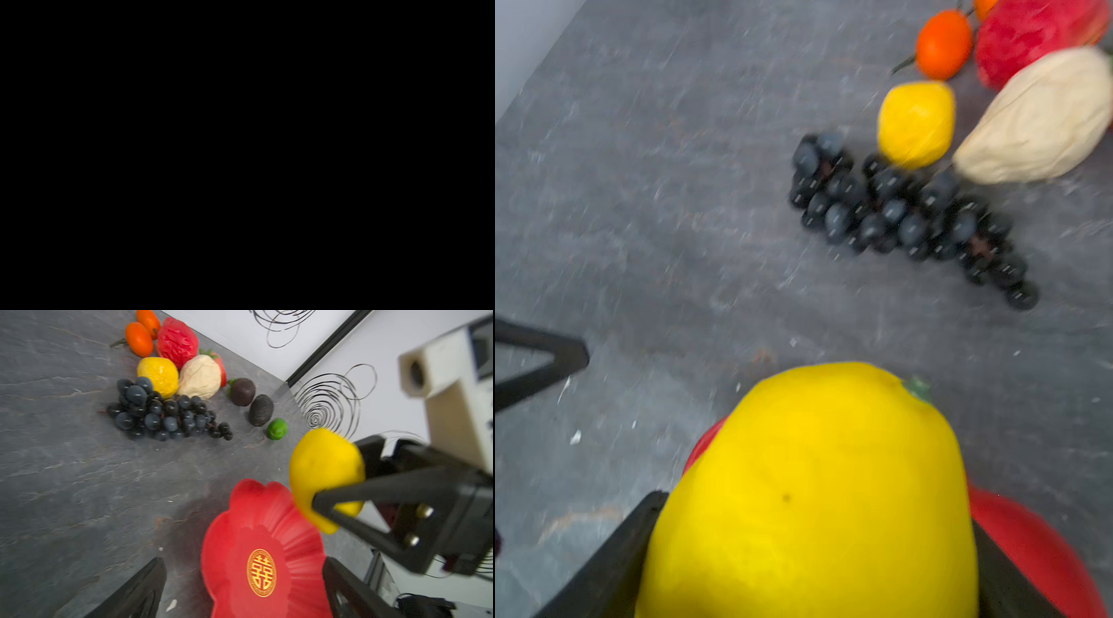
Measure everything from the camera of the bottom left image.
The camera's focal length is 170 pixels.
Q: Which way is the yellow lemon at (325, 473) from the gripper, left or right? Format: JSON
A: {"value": "right"}
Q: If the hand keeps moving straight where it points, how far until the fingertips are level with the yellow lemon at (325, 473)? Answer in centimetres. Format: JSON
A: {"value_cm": 5.8}
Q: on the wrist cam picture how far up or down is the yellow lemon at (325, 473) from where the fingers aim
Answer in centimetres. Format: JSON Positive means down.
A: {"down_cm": -2.1}
